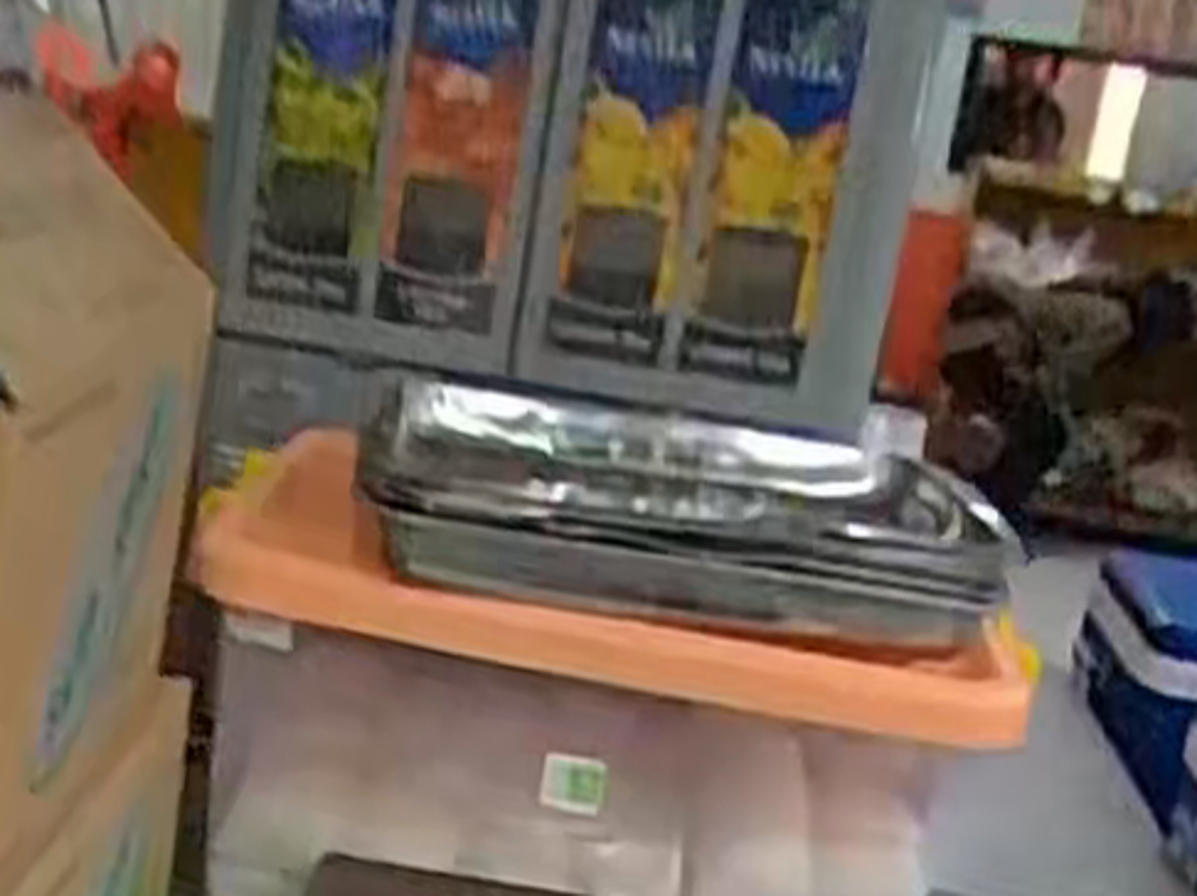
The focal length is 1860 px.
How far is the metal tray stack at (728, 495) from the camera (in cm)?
119.5
